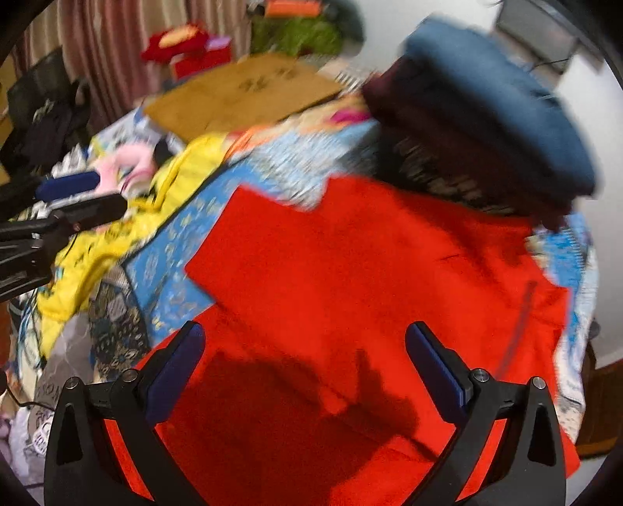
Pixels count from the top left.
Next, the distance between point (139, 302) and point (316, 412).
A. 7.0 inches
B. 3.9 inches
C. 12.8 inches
A
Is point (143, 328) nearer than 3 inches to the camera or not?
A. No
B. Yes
A
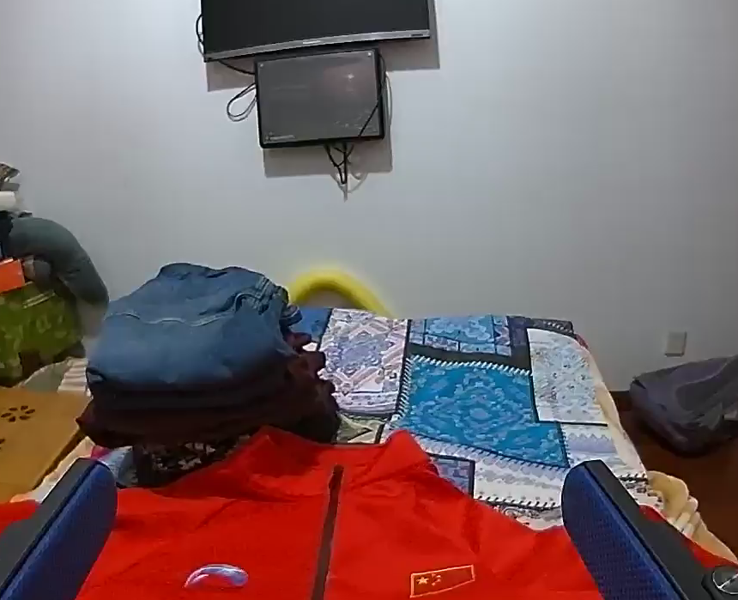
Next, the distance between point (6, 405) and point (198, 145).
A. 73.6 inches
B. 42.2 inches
B
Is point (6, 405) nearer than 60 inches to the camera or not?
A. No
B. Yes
B
